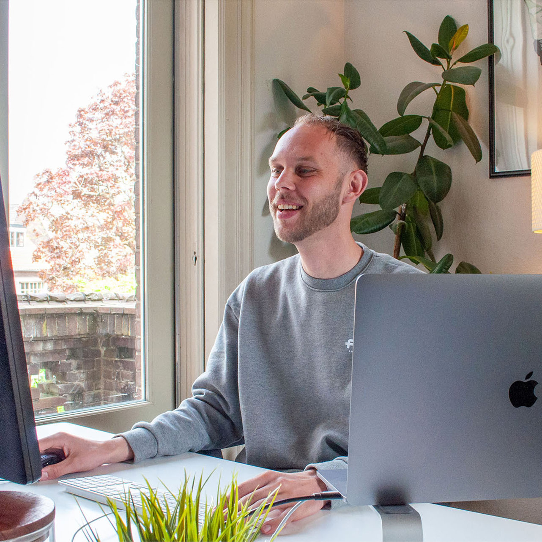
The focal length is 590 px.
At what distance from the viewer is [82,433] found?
133 centimetres

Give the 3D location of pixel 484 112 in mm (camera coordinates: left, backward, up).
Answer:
(-838, -2301, 622)

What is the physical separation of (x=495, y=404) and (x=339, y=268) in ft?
2.55

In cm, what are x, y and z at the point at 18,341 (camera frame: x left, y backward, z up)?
(26, -61, -7)

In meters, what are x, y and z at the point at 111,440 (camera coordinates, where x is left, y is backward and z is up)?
(0.31, -1.12, -0.33)

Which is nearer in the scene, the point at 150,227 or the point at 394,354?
the point at 394,354

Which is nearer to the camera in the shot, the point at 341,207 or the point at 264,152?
the point at 341,207

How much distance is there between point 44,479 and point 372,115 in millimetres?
2109

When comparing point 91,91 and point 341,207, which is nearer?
point 341,207

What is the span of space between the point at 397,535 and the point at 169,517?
358mm

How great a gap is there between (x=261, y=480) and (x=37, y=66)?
54.4 inches

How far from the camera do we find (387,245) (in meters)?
2.59

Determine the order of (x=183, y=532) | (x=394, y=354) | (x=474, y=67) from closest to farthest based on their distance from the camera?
1. (x=183, y=532)
2. (x=394, y=354)
3. (x=474, y=67)

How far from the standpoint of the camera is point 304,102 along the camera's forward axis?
2467 mm

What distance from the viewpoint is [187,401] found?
1.40 meters

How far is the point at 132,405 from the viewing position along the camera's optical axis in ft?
6.33

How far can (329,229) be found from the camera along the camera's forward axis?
150cm

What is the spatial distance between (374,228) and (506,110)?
68 centimetres

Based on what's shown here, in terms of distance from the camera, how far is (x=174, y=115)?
2111 millimetres

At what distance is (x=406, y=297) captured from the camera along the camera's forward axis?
2.22ft

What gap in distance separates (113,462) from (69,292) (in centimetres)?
78

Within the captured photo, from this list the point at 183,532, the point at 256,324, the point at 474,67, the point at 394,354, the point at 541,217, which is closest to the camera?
the point at 183,532

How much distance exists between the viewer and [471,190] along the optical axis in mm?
2336
